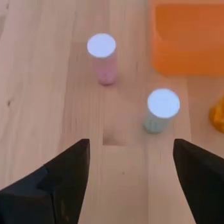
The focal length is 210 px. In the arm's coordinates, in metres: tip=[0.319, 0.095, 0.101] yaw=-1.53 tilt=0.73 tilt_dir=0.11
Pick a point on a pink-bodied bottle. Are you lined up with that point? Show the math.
Pink-bodied bottle: pixel (102, 58)
Spot straight below the gripper: (134, 171)
Error right in the picture ≈ -0.027 m
Error up in the picture ≈ 0.093 m
Picture right, in the arm's axes = (cos(yaw), sin(yaw)) = (cos(-1.53), sin(-1.53)) = (0.041, -0.999)
Picture up, in the arm's axes = (-sin(yaw), cos(yaw)) = (0.999, 0.041)
Move = error right · picture right + error up · picture up = -0.027 · (0.041, -0.999) + 0.093 · (0.999, 0.041) = (0.092, 0.031) m
Target = tip + move = (0.319, 0.095) + (0.092, 0.031) = (0.411, 0.126) m
Distance to move = √(0.092² + 0.031²) = 0.097 m
Lined up (within 0.02 m)? 0.097 ≥ 0.02, so no
